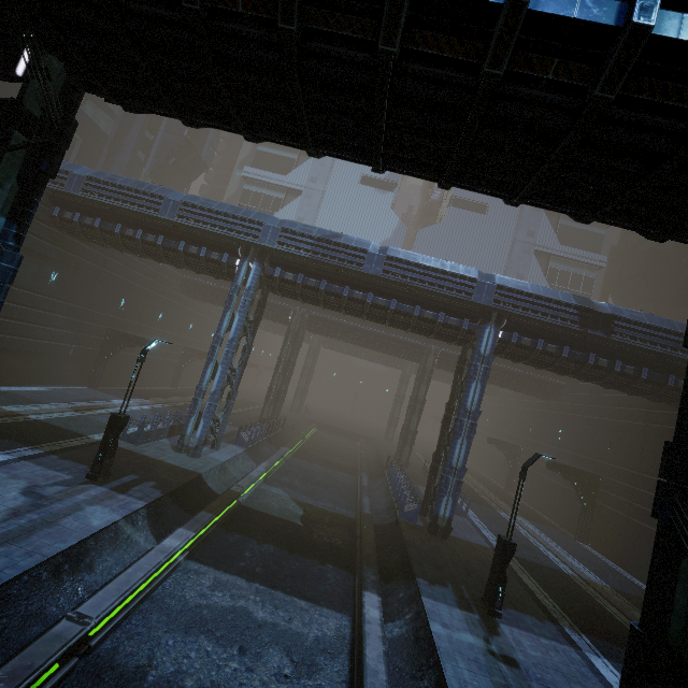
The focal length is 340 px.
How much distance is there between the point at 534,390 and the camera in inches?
1286

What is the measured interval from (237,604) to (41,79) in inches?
529

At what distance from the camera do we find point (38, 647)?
21.5ft

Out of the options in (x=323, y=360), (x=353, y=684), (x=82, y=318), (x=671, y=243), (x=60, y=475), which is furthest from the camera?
(x=323, y=360)

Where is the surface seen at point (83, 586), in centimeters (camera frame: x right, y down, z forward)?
(-673, 625, 888)

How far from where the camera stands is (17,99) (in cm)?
700

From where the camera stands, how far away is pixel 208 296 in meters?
35.0

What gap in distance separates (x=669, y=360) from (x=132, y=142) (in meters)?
53.1

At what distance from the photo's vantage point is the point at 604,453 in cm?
2545

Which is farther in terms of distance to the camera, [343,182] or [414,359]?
[343,182]

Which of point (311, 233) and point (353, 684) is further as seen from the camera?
point (311, 233)

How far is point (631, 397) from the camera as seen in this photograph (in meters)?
24.2

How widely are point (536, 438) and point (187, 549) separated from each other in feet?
112

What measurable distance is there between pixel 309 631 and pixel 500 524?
17.9 meters

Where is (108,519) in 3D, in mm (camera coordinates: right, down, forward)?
(-7283, 5425, 10617)

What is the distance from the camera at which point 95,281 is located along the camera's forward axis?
83.6ft

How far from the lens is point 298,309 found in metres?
34.4

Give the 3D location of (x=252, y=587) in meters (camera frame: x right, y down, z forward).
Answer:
(-2.98, 7.91, 11.17)

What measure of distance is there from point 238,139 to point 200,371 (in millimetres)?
45712

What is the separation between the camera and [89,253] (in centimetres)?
2409

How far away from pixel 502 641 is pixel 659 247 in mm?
53020

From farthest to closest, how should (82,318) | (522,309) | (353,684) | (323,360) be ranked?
(323,360) > (82,318) > (522,309) > (353,684)
